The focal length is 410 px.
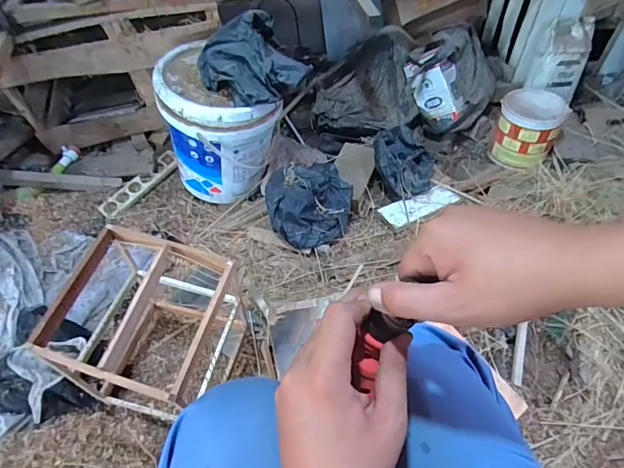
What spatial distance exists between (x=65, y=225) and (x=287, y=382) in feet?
3.506

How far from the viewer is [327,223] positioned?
109.1 cm

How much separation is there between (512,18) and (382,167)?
76.7 cm

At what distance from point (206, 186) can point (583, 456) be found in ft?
3.447

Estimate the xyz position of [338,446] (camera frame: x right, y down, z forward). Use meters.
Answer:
(0.016, 0.125, 0.240)

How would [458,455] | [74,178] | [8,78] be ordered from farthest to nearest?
[74,178]
[8,78]
[458,455]

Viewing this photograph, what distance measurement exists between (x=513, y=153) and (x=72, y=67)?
125.2cm

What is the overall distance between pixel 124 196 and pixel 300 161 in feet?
1.716

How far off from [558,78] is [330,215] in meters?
0.907

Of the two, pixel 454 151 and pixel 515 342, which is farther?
pixel 454 151

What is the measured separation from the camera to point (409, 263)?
28.4 cm

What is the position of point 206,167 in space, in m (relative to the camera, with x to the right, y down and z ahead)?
(-0.273, -0.173, 1.065)

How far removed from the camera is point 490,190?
1.175 meters

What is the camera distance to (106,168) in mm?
1235

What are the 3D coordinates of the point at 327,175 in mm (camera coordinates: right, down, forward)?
(44, -160, 1100)

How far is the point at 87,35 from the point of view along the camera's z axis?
3.403ft

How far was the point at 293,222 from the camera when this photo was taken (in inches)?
41.35

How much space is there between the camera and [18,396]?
2.595ft

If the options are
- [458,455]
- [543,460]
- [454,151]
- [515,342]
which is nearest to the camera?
[458,455]

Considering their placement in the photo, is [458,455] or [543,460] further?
[543,460]

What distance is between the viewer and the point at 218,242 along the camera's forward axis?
1.110 metres

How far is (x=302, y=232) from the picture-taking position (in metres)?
1.066

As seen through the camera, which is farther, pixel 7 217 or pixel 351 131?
pixel 351 131
